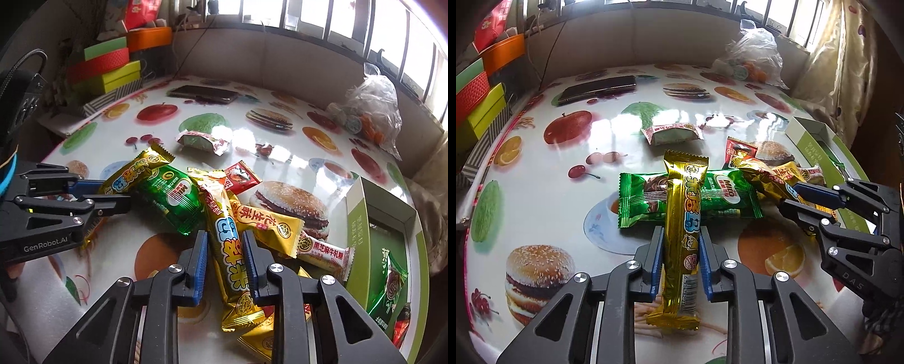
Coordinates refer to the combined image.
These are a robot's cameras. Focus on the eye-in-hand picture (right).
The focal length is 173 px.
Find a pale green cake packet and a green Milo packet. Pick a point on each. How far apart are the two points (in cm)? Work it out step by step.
Pale green cake packet: at (671, 134), depth: about 18.8 cm
Green Milo packet: at (716, 198), depth: about 14.1 cm
Gap in the image plane: about 8.0 cm
Depth gap = 18.8 - 14.1 = 4.7 cm
Straight-line distance = sqrt(gap in the image plane^2 + depth gap^2) = sqrt(8.0^2 + 4.7^2) = 9.3 cm
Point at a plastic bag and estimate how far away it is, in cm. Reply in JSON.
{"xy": [750, 61], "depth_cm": 36.6}
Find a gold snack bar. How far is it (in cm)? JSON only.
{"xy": [683, 195], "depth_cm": 11.2}
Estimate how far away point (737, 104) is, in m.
0.292
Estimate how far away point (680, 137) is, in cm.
19.2
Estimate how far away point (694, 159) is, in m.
0.134
